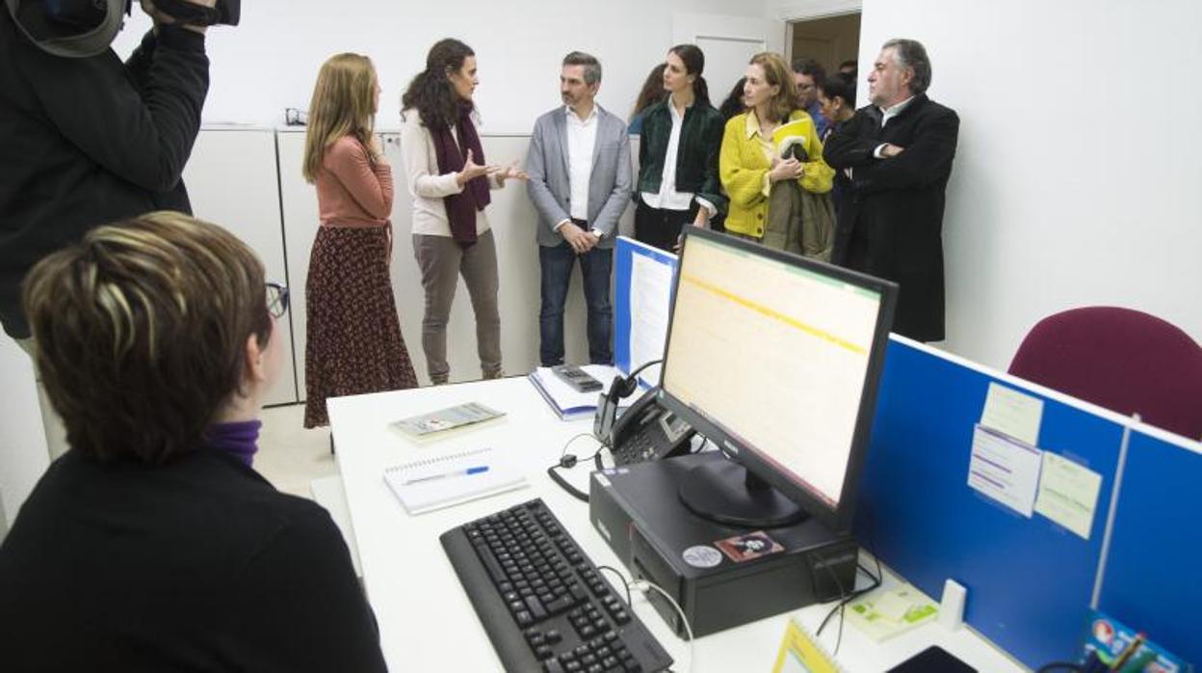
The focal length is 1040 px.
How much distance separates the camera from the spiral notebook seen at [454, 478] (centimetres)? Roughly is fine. 170 centimetres
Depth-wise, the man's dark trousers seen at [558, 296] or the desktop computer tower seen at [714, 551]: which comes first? the desktop computer tower
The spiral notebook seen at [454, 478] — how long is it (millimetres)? 213 millimetres
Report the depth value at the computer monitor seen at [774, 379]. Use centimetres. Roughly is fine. 139 centimetres
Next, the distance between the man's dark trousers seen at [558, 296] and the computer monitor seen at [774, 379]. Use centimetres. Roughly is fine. 259 centimetres
